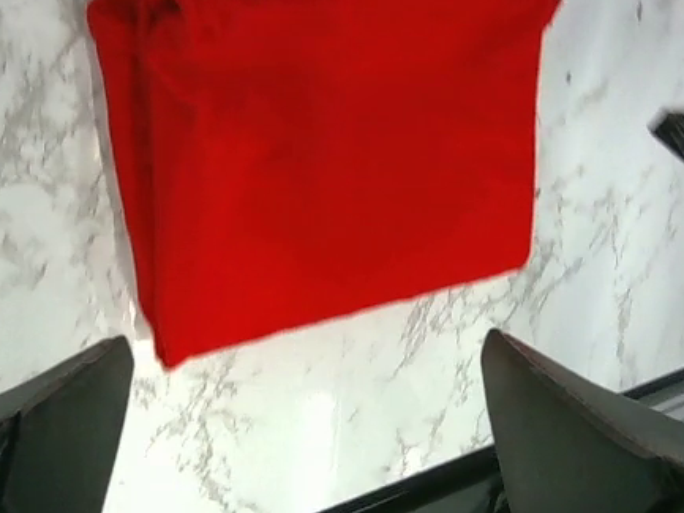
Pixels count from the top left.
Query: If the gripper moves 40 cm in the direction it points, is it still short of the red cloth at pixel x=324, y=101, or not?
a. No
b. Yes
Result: a
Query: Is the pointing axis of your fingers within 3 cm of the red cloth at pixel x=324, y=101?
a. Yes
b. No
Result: b
